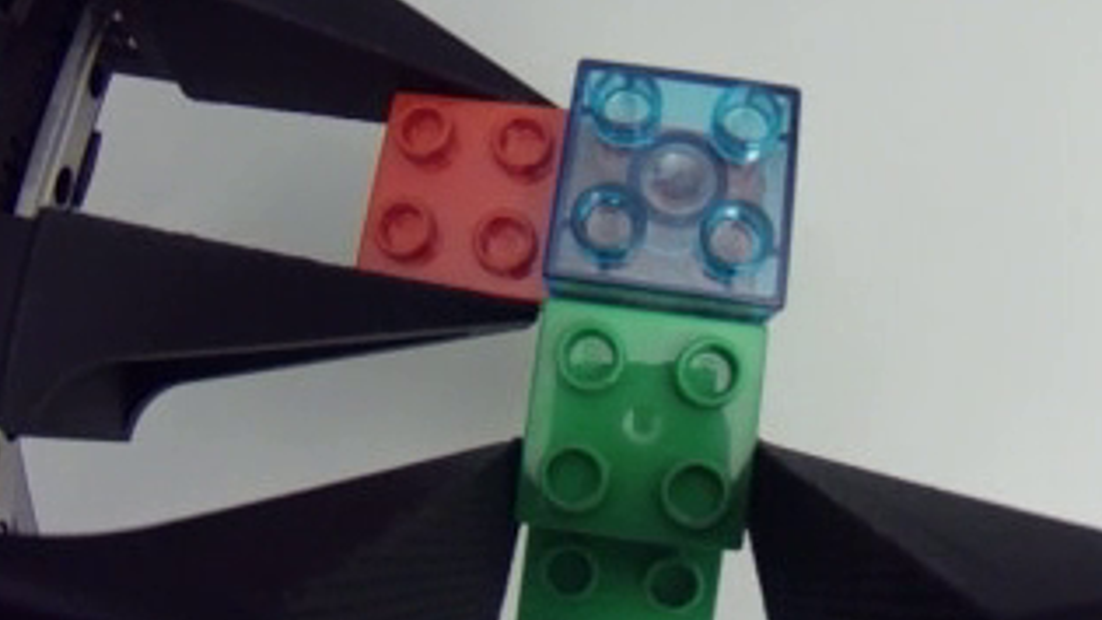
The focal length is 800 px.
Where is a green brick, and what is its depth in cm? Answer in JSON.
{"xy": [631, 485], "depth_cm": 9.9}
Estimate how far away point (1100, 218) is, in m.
0.26
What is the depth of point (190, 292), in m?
0.09
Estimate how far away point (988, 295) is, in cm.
25.5
